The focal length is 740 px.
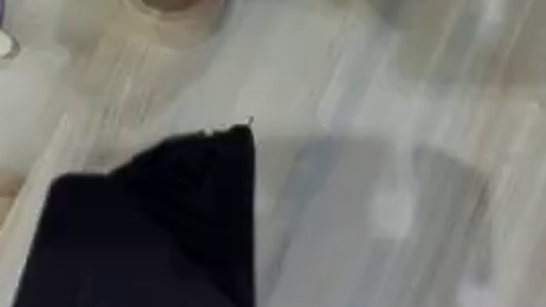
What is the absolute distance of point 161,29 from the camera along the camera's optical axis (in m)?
0.398

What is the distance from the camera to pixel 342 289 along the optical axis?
43.9 centimetres

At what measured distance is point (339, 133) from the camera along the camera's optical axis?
447 millimetres

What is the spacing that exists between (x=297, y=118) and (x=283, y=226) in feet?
0.211

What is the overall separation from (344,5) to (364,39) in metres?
0.025

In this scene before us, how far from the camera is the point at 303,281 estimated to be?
438mm

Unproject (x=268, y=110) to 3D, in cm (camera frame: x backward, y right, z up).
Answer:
(-44.4, -0.3, 2.6)

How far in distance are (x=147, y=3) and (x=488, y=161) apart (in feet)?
0.735

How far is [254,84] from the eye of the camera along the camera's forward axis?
0.445 m

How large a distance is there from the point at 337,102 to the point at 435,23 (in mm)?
80

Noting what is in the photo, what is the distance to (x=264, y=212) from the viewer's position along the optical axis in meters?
0.439

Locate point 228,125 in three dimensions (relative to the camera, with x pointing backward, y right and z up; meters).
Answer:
(-0.442, -0.027, 0.017)

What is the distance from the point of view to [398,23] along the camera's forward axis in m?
0.455

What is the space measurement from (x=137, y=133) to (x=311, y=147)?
0.104m

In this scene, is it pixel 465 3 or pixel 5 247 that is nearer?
pixel 5 247

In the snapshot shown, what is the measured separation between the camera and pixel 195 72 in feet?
1.453

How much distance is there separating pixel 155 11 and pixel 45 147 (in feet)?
0.368

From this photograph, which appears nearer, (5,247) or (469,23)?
(5,247)

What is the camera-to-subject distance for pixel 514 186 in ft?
1.485

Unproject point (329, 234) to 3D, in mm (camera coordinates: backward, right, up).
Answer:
(-441, 33, -47)
